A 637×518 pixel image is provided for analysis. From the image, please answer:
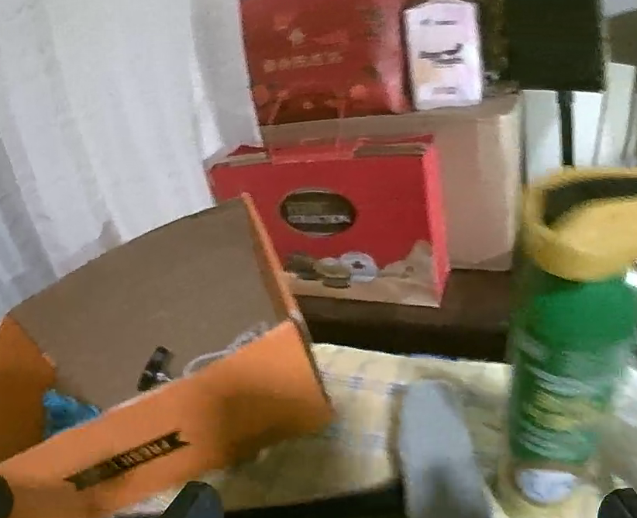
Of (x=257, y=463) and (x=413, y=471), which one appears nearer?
(x=413, y=471)

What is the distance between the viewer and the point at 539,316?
0.155m

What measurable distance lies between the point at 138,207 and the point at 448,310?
45.7cm

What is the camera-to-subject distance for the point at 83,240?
18.32 inches

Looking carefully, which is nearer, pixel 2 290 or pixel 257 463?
pixel 257 463

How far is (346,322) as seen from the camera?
723mm

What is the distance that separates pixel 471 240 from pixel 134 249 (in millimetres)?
493

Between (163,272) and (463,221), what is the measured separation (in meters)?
0.442

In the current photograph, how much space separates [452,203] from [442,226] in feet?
0.123

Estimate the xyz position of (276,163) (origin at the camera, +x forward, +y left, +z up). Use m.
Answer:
(0.660, 0.061, 0.134)

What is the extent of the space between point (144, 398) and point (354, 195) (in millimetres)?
439

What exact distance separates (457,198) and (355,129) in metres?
0.181

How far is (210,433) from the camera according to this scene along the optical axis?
0.293 meters

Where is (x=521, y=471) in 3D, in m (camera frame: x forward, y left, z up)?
(0.203, -0.099, -0.103)

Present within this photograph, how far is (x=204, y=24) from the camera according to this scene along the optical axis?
0.649m

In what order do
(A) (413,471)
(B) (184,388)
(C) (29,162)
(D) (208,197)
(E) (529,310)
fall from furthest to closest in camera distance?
1. (D) (208,197)
2. (C) (29,162)
3. (B) (184,388)
4. (A) (413,471)
5. (E) (529,310)

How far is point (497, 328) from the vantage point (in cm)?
64.2

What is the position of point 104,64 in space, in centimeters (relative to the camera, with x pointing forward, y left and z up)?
(47.3, 24.8, 22.6)

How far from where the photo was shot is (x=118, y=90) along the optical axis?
49.6 cm

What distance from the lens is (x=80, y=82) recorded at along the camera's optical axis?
0.448 m

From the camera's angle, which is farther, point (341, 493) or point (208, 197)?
point (208, 197)

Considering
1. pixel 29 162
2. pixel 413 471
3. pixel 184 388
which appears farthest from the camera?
pixel 29 162

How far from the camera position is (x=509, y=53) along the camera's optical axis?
641 mm
